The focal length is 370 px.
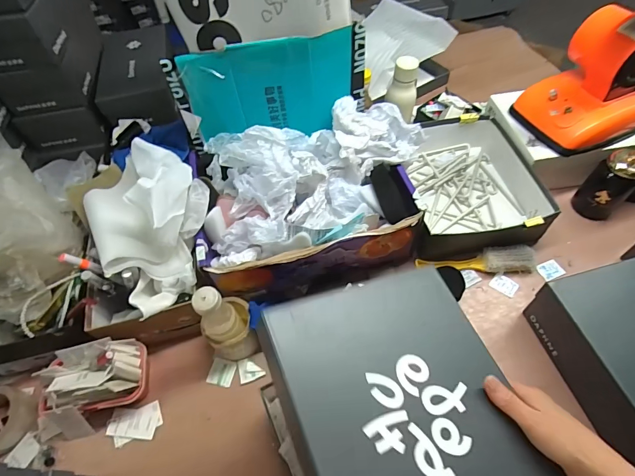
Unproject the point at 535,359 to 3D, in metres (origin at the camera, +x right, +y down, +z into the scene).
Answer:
(0.376, 0.209, 0.639)

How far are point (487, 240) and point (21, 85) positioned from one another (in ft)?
3.263

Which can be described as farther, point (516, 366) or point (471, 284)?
point (471, 284)

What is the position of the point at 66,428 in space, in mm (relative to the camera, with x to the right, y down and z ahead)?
(-406, 308, 599)

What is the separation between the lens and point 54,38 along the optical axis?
2.431ft

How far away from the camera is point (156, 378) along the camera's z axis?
65.4 cm

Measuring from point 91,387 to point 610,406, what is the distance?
2.493 ft

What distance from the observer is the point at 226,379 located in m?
0.647

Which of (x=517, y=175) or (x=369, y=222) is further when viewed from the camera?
(x=517, y=175)

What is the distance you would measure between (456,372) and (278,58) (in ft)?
1.875

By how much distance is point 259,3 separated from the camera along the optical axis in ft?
1.925

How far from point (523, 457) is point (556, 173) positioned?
70.1 cm

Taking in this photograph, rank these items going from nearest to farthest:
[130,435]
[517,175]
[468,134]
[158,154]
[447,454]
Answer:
[447,454] < [130,435] < [158,154] < [517,175] < [468,134]

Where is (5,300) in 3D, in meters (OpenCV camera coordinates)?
(-0.521, 0.104, 0.618)

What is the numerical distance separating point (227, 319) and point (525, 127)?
0.715 m

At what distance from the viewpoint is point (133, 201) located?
23.44 inches

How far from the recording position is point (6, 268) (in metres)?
0.617

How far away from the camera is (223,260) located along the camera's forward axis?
0.635 m

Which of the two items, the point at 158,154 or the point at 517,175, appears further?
the point at 517,175

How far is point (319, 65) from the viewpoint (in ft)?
2.205

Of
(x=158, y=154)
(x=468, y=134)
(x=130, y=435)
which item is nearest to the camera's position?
(x=130, y=435)

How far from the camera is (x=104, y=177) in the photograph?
0.770 meters

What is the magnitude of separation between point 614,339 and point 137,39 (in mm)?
1176
